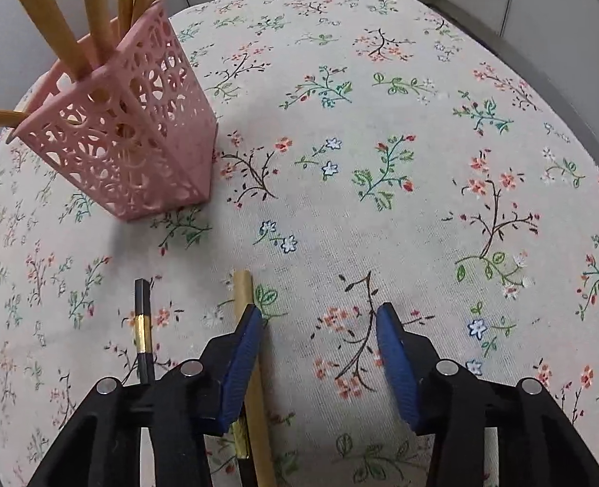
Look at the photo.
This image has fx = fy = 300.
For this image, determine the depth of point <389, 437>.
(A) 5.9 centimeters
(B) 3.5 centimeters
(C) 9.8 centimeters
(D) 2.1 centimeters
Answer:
(C)
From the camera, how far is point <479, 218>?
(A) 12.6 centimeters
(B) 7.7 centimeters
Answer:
(A)
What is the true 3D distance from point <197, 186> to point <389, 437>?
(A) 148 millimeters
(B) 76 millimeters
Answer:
(A)
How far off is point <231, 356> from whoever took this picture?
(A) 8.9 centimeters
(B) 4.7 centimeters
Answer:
(A)
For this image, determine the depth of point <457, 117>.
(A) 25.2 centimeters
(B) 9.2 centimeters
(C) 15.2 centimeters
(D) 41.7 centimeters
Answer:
(C)
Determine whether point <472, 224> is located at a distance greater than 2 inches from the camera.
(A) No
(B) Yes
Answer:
(B)
